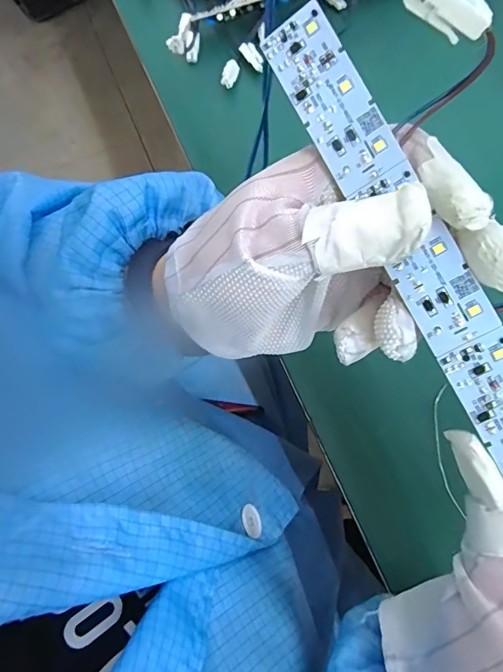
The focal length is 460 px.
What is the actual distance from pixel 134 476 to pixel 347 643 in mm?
127

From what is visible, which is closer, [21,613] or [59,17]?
[21,613]

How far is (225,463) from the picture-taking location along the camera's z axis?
0.283 metres

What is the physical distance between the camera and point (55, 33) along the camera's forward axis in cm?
150.9

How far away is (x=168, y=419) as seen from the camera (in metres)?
0.258

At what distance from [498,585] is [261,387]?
0.323 metres

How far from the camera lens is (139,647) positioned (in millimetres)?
189

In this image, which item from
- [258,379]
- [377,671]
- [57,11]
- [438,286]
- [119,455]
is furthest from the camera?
[57,11]

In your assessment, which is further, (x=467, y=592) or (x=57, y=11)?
(x=57, y=11)

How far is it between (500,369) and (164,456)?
173 millimetres

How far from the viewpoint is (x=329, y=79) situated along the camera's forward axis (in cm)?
15.6

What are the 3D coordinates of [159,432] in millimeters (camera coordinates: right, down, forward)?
(-48, 52, 251)

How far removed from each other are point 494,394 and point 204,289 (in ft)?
0.366

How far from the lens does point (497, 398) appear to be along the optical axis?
0.487 ft

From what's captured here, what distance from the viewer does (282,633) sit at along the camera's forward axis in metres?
0.234

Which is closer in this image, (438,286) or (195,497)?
(438,286)

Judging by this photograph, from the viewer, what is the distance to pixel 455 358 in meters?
0.152

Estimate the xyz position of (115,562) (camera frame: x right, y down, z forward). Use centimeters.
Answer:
(-5.5, 9.3, 19.6)

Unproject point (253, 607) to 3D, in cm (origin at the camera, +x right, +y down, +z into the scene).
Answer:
(0.2, 13.9, 23.8)

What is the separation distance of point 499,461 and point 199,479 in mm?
162

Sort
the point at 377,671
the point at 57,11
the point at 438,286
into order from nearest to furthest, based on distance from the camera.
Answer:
the point at 438,286
the point at 377,671
the point at 57,11

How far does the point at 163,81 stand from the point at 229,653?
419mm

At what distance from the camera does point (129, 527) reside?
8.25 inches
